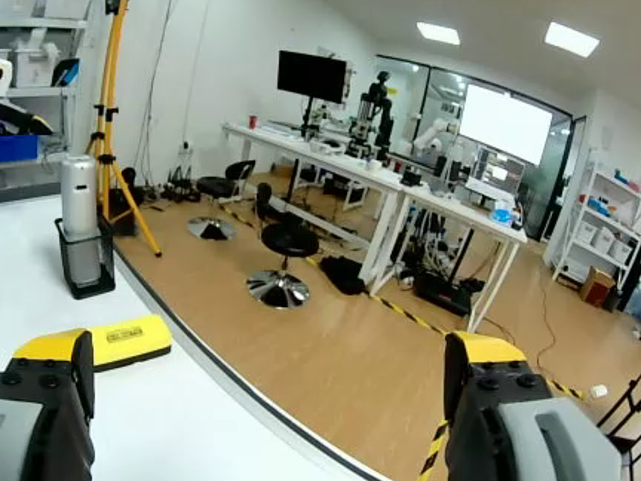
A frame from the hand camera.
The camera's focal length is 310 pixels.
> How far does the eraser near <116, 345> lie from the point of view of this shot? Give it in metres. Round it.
Around 0.28 metres
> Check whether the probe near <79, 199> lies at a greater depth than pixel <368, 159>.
No
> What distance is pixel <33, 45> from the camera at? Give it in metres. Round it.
Around 0.89 metres
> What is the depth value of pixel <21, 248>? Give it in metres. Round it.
Around 0.36 metres
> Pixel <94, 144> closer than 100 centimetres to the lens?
No
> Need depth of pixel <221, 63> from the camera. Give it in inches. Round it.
Around 104 inches
